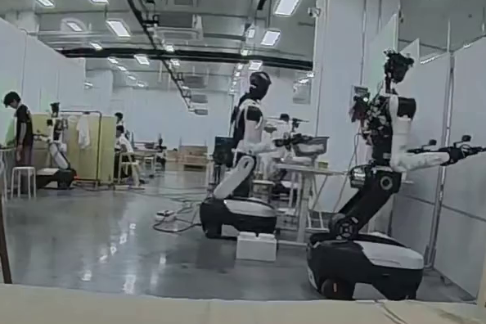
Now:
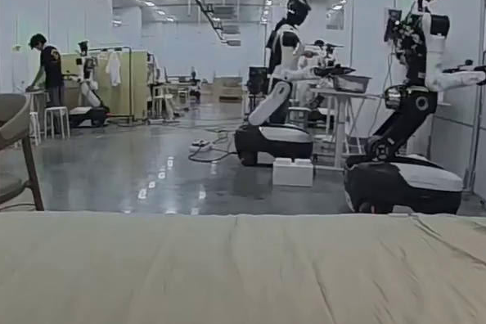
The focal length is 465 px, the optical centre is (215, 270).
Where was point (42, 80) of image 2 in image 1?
[14, 139]
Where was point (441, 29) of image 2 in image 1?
[407, 111]
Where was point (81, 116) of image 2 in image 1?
[48, 177]
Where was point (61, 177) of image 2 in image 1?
[25, 239]
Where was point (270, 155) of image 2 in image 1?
[234, 229]
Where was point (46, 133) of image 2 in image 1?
[12, 192]
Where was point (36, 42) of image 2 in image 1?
[10, 100]
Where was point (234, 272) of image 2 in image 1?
out of view
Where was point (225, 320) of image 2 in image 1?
out of view
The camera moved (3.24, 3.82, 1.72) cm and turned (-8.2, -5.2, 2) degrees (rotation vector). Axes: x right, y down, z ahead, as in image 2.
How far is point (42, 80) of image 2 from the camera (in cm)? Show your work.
In image 1: (14, 139)
Lens distortion: too large to triangulate
Depth by eye ≈ 661.3 cm
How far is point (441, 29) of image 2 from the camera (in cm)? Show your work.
In image 1: (407, 111)
Lens distortion: too large to triangulate
Depth by eye ≈ 209.0 cm
